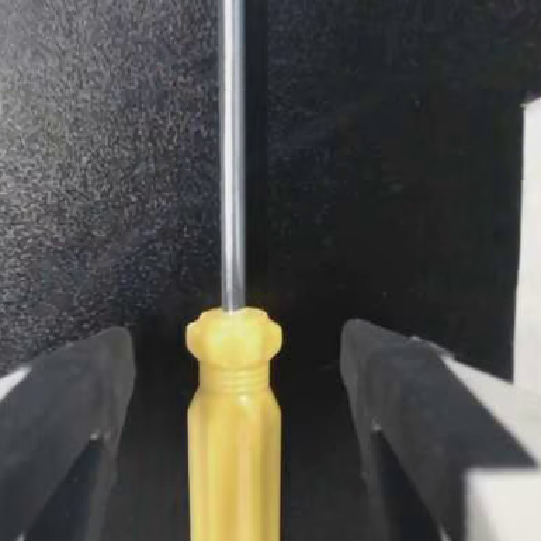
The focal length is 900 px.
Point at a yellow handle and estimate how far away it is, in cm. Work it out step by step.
Pixel: (233, 411)
Opposite edges: (190, 472), (280, 472)
Span in the image = 280 - 190 = 90 px
Real span ≈ 1.6 cm
Depth = focal length × real span / span in the image = 900 × 1.6 / 90 = 16.0 cm
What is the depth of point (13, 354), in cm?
17.6
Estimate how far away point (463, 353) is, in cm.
17.4
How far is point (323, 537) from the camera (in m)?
0.185
